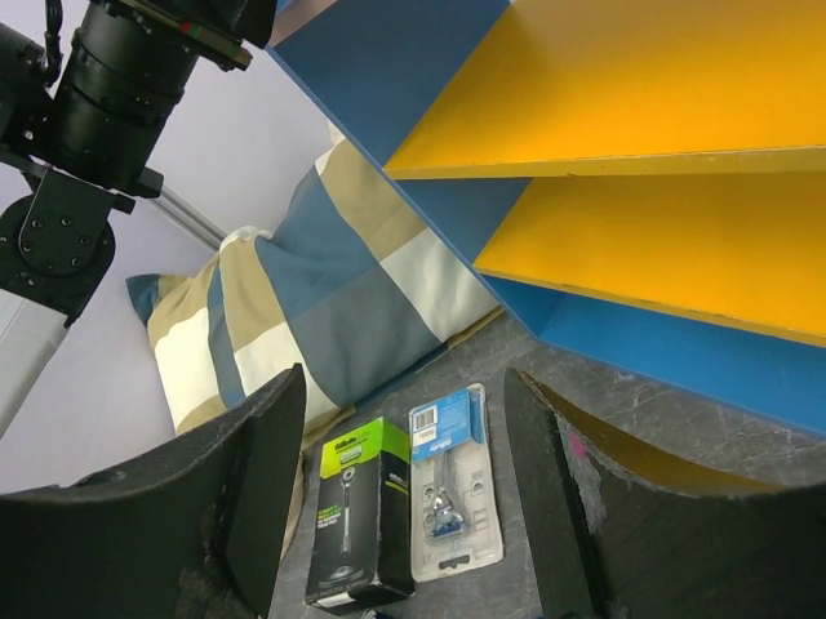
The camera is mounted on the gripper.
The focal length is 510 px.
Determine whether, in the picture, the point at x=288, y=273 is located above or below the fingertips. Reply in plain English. The point at x=288, y=273 appears above the fingertips in the picture.
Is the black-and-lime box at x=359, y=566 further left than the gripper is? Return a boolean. true
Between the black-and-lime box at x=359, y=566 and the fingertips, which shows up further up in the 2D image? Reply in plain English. In the 2D image, the fingertips appear further up.
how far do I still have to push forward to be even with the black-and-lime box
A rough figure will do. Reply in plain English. Counting only the direction the gripper points, the black-and-lime box is ahead of the jaw tips by 0.04 m.
